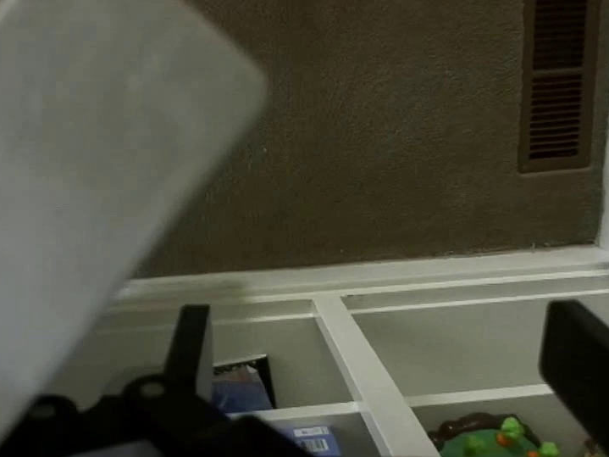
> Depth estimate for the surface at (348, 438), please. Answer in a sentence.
Judging by eye, the surface at (348, 438) is 720mm from the camera.
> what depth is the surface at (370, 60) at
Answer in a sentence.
From the lens, the surface at (370, 60) is about 1073mm away.
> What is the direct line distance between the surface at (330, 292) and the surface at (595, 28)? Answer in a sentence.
The real-world distance between the surface at (330, 292) and the surface at (595, 28) is approximately 638mm.
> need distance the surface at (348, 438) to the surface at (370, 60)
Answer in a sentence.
The real-world distance between the surface at (348, 438) and the surface at (370, 60) is approximately 639mm.
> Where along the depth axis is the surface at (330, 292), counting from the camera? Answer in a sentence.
The surface at (330, 292) is at a depth of 1056mm.
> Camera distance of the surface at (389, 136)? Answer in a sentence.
The range from the camera to the surface at (389, 136) is 1112mm.
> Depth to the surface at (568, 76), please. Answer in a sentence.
The depth of the surface at (568, 76) is 1121mm.
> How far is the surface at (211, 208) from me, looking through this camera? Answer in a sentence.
Seen from the camera, the surface at (211, 208) lies at a depth of 1110mm.
